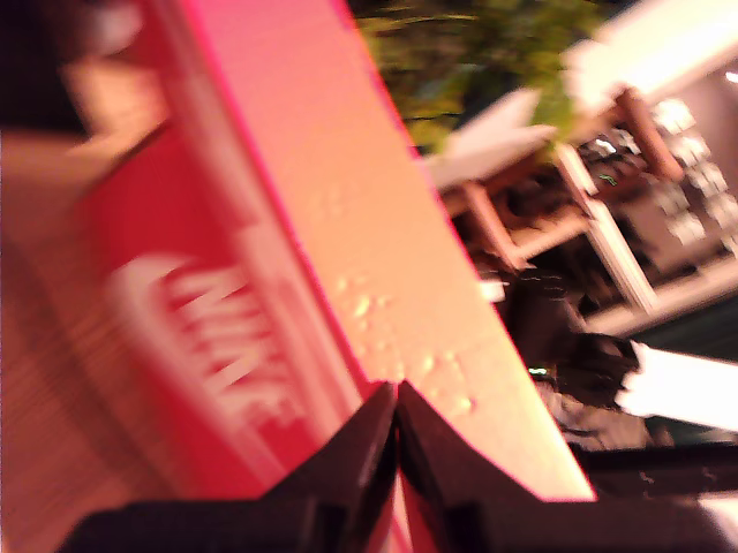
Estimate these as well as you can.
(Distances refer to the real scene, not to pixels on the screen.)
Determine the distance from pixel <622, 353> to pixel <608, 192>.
230.3cm
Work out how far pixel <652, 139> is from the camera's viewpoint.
205.0cm
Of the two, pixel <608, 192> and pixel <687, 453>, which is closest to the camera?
pixel <687, 453>
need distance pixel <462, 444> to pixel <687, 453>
59.7cm
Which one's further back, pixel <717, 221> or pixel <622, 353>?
pixel <717, 221>
